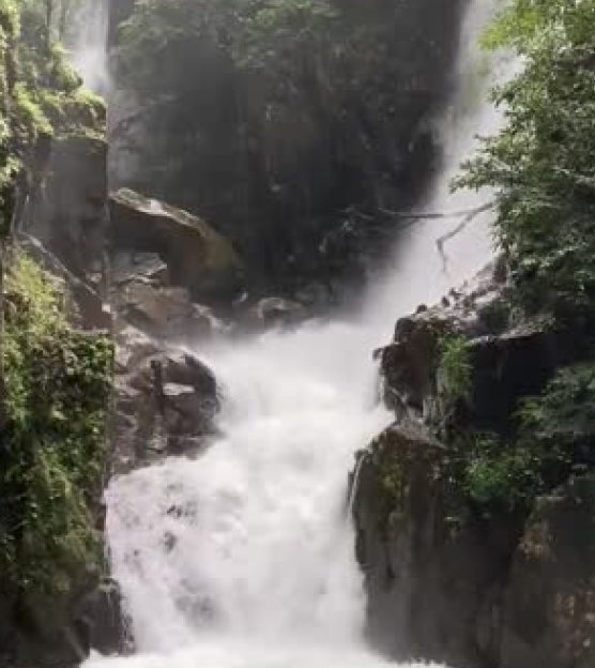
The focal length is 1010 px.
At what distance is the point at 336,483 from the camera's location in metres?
15.2

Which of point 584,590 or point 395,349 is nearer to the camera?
point 584,590

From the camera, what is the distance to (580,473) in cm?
1136

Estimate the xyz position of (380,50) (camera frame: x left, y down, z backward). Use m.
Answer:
(-2.21, -7.54, -26.96)

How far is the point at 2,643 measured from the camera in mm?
10856

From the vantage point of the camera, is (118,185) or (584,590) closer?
(584,590)

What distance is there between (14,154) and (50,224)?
3563 mm

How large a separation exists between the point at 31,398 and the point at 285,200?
15.5 m

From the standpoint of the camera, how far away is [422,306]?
596 inches

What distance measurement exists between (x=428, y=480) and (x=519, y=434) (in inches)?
48.0

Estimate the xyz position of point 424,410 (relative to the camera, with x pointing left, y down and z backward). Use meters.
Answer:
(-1.78, 1.07, -14.19)

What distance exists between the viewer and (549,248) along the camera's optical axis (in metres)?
12.0

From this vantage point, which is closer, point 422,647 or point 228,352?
point 422,647

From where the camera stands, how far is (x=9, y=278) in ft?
40.5

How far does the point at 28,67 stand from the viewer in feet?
57.6

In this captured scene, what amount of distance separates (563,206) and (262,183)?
1555 centimetres

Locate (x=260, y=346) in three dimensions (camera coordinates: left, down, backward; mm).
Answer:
(835, 278, -22837)

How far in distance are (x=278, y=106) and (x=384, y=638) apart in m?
17.4

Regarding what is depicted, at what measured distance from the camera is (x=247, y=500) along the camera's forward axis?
599 inches

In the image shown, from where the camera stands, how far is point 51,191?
1773 cm

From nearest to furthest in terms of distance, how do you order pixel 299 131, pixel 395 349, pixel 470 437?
pixel 470 437
pixel 395 349
pixel 299 131

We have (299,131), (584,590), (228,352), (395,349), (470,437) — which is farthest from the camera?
(299,131)

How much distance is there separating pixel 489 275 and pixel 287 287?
10.7 m
